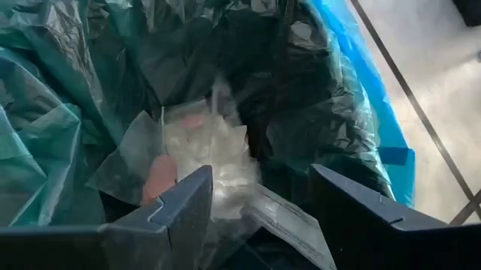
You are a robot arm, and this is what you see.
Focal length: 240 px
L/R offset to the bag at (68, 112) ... left: 0.081 m
